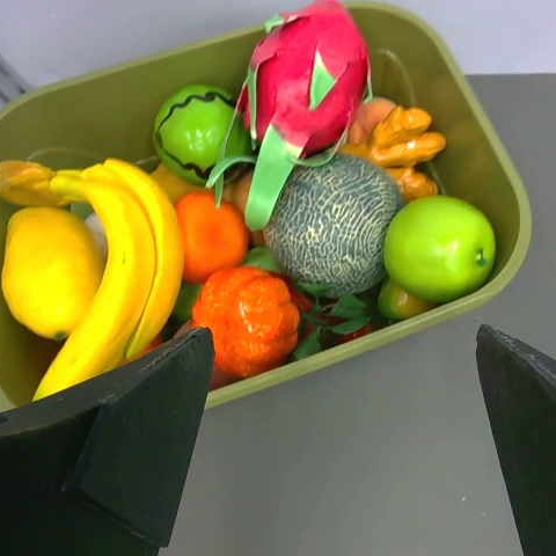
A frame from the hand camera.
Q: If you pan a magnifier downward starting at the photo's top edge, which of the pink dragon fruit @ (307, 83) or the netted melon does it pass over first? Return JSON.
A: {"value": "the pink dragon fruit"}
Q: If you average the pixel positions of the green apple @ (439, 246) and the netted melon, is the result to the left or right of the netted melon? Return JSON.
A: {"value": "right"}
Q: Hauling the green apple over to the netted melon, which side of the green apple is the trailing side, right or left? Return JSON.
A: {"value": "right"}
Q: Picture this frame reflected across its vertical center line. On which side of the banana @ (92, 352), right or left, does the pink dragon fruit @ (307, 83) land? Return JSON.
A: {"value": "left"}
Q: If the gripper were directly over the pink dragon fruit @ (307, 83) but should be over the banana, which way should it shift to correct the error, right or left? Return JSON.
A: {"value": "left"}
